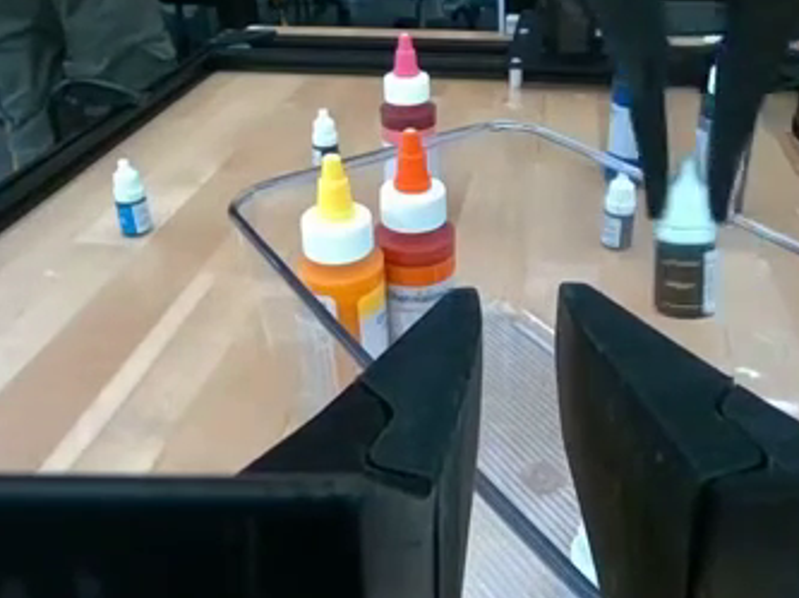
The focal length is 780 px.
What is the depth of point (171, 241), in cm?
47.8
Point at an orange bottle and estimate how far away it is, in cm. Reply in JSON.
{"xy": [341, 260], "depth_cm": 30.1}
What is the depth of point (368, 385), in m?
0.074
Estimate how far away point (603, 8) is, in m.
0.223
